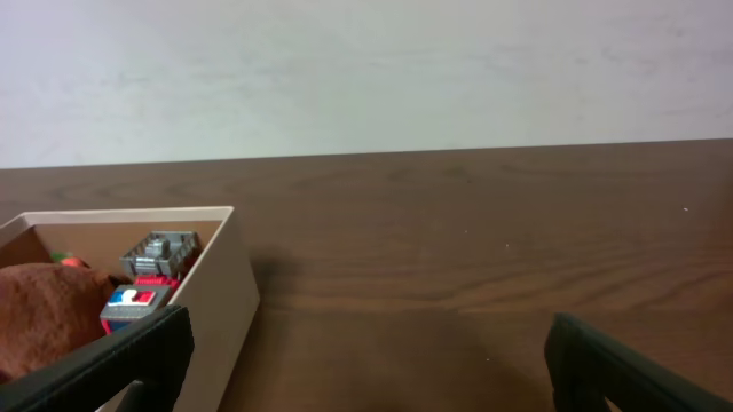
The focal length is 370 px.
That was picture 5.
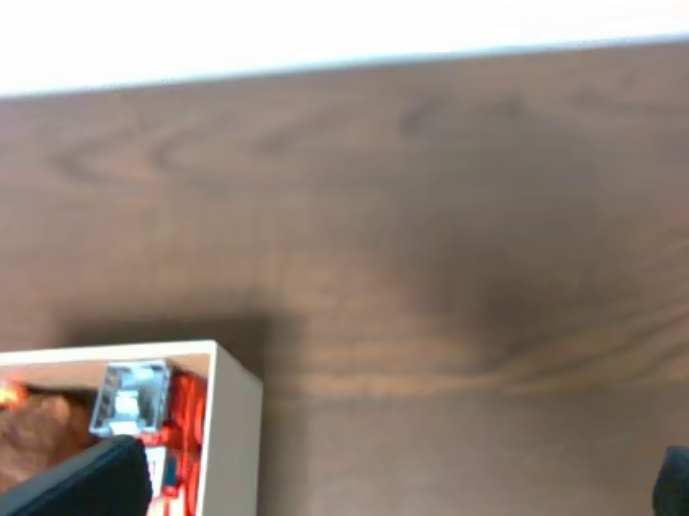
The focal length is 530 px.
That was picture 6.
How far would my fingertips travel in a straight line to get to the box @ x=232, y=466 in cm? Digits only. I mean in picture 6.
25.1
